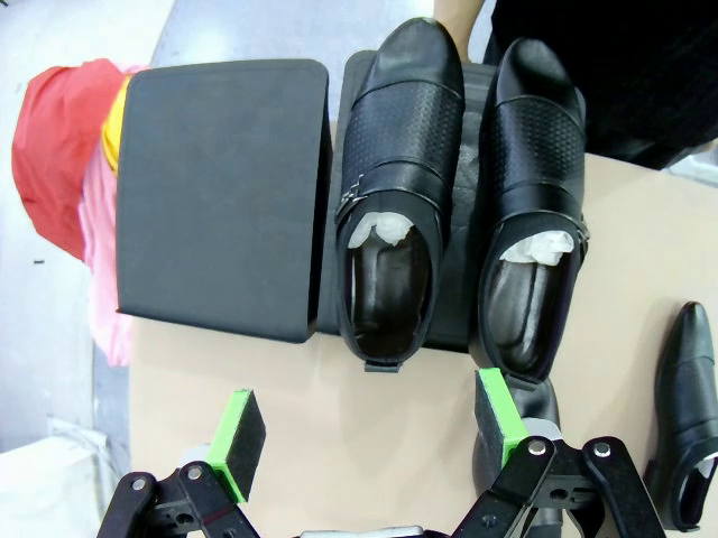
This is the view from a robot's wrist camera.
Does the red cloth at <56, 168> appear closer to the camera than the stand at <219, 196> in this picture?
No.

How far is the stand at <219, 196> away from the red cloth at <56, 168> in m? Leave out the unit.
0.568

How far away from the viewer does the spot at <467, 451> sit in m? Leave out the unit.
0.405

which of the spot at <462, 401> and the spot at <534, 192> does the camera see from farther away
spot at <462, 401>

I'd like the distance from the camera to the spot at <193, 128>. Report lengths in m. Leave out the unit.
0.339

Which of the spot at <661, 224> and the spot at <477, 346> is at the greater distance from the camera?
spot at <661, 224>

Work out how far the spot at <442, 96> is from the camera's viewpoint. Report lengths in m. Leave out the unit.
0.276

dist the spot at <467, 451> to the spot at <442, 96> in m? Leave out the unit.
0.351

